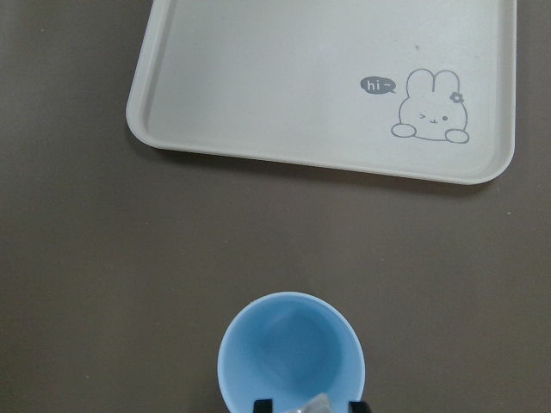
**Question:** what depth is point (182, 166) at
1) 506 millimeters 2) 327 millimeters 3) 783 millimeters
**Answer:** 2

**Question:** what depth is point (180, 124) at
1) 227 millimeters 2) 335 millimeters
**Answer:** 2

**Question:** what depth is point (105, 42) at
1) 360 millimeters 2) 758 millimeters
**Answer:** 1

